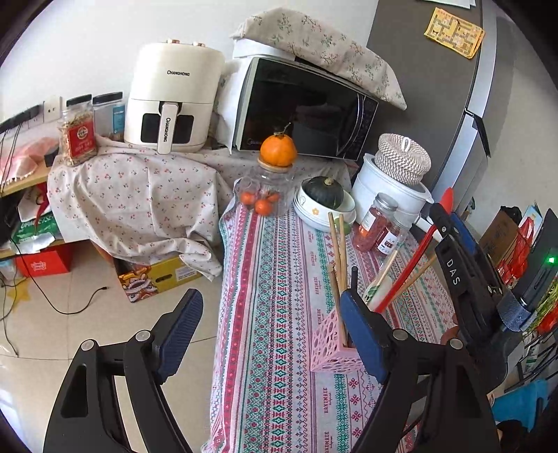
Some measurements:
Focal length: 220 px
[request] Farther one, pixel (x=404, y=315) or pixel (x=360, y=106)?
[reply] Pixel (x=360, y=106).
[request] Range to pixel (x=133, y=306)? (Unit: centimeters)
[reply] Approximately 55.2cm.
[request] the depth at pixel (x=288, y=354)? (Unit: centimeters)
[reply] Approximately 28.1cm.
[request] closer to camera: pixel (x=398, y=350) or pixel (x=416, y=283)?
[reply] Pixel (x=398, y=350).
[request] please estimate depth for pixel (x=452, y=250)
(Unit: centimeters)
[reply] Approximately 13.1cm.
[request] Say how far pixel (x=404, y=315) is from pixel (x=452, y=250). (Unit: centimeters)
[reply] Approximately 32.4cm.
